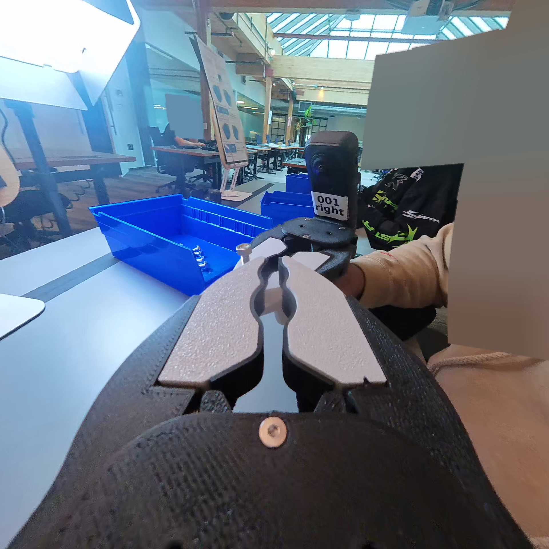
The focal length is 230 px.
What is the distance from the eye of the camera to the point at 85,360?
0.898 ft

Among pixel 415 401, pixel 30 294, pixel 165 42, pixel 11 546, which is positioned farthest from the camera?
pixel 165 42

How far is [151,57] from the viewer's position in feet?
16.019

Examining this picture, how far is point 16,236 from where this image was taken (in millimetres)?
1723

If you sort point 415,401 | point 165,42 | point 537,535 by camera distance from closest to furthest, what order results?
point 415,401, point 537,535, point 165,42

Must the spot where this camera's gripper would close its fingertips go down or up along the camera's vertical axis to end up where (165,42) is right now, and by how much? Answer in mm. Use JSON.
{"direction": "up", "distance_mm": 4824}

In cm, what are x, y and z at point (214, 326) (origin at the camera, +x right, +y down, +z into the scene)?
(-2.1, 1.8, 8.1)

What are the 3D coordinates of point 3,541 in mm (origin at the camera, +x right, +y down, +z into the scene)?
(-180, 177, 153)

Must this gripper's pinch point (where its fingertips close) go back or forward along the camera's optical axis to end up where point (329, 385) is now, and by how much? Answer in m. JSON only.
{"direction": "back", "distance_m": 0.080}

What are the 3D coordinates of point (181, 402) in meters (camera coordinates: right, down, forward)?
(-0.024, 0.033, 0.059)

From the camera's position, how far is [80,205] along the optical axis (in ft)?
9.680

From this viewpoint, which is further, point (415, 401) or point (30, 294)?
point (30, 294)

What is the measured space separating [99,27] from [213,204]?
350 millimetres

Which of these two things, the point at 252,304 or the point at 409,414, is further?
the point at 252,304

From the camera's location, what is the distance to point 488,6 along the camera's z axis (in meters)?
3.240

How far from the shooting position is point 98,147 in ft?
13.859

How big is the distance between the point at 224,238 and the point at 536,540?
0.565m

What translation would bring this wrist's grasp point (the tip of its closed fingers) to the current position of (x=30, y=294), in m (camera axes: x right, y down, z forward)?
(-0.385, 0.040, 0.219)

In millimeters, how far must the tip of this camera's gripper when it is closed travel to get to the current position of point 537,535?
240

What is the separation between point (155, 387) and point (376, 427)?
2.20 inches

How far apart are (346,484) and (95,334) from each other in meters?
0.369

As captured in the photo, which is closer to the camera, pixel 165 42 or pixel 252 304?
pixel 252 304

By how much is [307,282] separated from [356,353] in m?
0.040

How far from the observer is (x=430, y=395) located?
0.200 feet

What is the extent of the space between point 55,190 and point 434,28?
17.337 feet

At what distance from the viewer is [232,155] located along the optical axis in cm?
108.7

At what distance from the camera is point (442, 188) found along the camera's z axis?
783 millimetres
